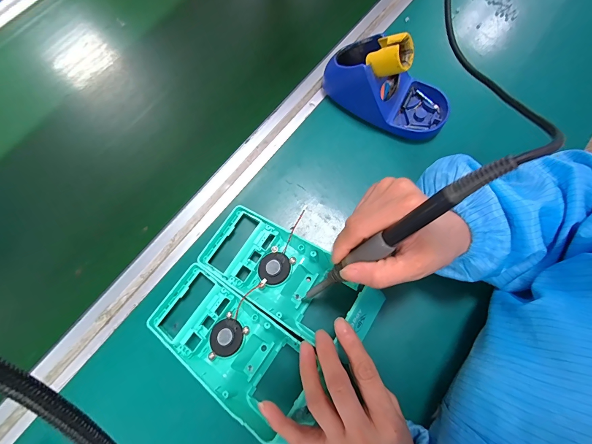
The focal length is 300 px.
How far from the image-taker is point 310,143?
377mm

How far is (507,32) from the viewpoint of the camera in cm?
43.7

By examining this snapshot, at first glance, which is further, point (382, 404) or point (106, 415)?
point (106, 415)

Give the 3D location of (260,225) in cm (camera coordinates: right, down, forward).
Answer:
(-3.8, 0.3, 32.9)

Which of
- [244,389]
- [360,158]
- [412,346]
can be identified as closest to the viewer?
[244,389]

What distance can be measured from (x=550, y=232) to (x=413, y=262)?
5.83 inches

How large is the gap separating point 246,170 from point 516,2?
1.532 ft

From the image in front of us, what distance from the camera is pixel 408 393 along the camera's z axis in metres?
0.307

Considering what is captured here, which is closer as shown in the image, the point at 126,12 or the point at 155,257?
the point at 155,257

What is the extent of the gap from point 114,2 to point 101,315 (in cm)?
94.2

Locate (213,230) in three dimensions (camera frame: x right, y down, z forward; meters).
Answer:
(-0.095, 0.009, 0.345)

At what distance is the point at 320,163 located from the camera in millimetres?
368

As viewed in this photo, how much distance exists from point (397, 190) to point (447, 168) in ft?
0.288

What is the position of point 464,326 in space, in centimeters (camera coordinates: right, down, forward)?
(18.1, 11.2, 32.3)

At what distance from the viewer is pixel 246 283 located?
1.025ft

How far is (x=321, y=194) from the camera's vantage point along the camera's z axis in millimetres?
358

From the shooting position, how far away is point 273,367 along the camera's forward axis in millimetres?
318

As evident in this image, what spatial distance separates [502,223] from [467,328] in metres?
0.141

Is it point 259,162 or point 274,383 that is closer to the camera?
point 274,383

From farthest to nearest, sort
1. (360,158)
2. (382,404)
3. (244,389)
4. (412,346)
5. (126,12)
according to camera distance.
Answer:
(126,12), (360,158), (412,346), (244,389), (382,404)

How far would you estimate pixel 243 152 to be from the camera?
1.244 ft

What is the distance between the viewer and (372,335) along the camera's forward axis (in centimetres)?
32.9

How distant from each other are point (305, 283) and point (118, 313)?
204 mm
